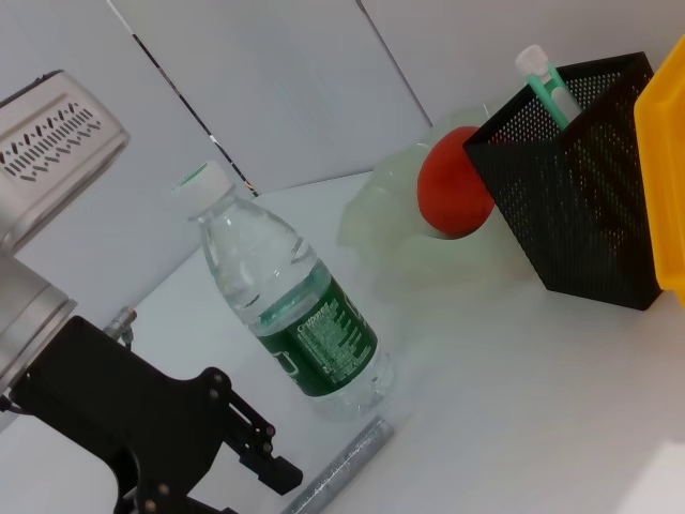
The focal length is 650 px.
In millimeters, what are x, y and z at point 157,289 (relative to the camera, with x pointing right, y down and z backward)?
(-264, 43, -893)

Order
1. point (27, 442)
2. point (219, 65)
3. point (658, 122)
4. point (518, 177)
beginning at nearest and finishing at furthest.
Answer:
point (658, 122) < point (518, 177) < point (27, 442) < point (219, 65)

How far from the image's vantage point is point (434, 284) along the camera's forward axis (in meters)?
0.48

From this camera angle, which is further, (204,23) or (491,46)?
(204,23)

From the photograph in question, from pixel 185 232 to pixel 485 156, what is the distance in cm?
67.6

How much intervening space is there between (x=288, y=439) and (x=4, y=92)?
62.7 cm

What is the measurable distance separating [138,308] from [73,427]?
62.0 cm

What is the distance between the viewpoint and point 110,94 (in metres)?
0.88

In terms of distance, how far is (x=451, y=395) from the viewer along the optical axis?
0.37 metres

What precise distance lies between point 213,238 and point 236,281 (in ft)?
0.09

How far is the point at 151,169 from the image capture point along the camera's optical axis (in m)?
0.91

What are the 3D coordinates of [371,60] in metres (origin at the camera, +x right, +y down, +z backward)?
(0.022, -0.200, -0.656)

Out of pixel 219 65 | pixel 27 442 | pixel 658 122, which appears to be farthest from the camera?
pixel 219 65

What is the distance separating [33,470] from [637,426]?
574 millimetres

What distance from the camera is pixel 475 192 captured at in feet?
1.57

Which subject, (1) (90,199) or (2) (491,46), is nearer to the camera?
(2) (491,46)

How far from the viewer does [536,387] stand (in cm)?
33.9

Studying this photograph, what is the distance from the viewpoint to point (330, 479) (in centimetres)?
35.8

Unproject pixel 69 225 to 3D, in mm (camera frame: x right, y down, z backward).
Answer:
(-366, -43, -852)

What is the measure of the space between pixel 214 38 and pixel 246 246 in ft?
1.70

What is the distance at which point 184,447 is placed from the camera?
291mm

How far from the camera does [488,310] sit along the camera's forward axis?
417 mm

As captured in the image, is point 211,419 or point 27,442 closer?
point 211,419
